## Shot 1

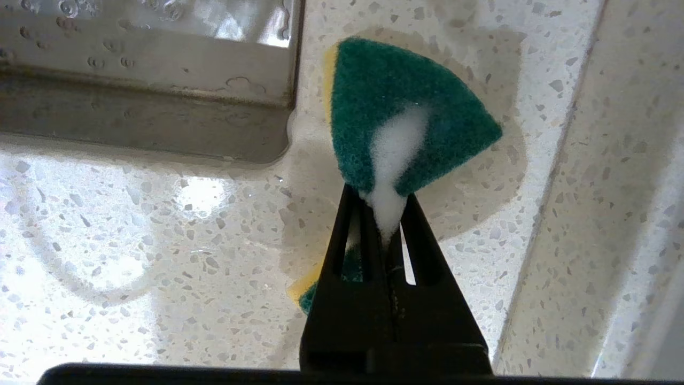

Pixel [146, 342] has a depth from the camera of 6 inches.
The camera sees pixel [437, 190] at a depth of 5 inches.
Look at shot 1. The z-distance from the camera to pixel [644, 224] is 4 inches.
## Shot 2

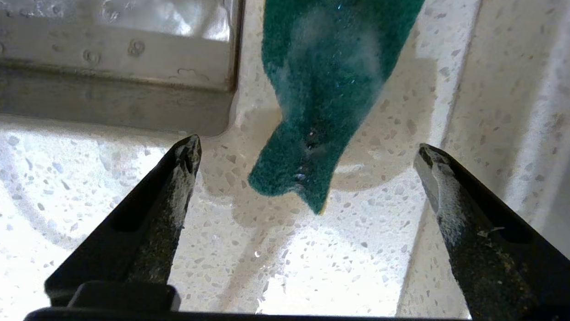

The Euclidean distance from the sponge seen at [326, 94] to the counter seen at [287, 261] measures 4 inches.
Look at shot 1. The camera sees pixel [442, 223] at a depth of 5 inches.
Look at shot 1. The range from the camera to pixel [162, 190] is 5 inches.
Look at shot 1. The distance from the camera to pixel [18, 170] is 5 inches.
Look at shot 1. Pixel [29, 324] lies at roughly 6 inches from the camera.
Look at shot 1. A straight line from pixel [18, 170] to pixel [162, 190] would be 2 inches long.
